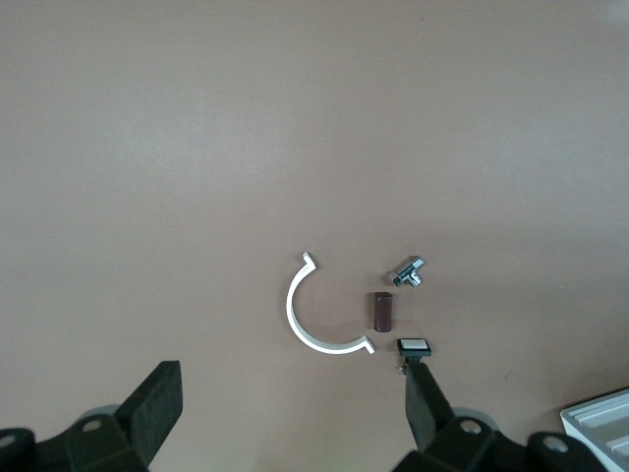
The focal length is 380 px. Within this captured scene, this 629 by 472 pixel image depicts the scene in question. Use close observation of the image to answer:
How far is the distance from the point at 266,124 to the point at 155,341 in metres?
0.41

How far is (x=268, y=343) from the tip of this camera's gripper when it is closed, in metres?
0.51

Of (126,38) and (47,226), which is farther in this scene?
(47,226)

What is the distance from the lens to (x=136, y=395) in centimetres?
12.3

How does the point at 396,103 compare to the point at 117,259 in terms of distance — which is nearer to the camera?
the point at 396,103

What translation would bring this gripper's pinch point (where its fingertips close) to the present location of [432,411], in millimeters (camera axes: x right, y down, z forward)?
(45, -10, -50)

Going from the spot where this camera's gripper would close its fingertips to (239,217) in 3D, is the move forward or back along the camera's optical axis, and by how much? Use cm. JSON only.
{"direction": "forward", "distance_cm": 45.9}

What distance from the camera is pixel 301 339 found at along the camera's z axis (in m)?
0.65

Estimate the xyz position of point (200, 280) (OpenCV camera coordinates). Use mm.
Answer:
(-196, 68, 640)

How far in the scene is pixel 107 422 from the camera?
0.11 metres

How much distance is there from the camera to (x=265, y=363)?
660 mm

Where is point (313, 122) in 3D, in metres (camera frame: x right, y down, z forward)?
(-0.007, -0.185, 0.599)

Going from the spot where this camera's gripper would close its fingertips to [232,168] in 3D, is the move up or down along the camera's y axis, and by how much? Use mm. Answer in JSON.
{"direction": "up", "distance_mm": 177}

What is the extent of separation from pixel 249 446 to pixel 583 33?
2.865 ft

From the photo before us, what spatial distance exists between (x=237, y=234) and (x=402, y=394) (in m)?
0.40

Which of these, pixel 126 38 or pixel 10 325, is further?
pixel 10 325

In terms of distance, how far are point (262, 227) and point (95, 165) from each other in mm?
289

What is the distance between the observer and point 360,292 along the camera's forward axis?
0.64m

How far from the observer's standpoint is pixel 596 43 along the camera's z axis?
577mm

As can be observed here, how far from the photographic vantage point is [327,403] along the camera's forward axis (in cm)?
67.0

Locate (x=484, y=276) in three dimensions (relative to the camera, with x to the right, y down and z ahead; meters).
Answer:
(0.277, 0.061, 0.633)

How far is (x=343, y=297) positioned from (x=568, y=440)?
21.46 inches

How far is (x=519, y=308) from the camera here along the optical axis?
64.0 centimetres

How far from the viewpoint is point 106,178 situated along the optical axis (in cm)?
61.7

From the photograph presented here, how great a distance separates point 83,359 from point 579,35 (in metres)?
0.97
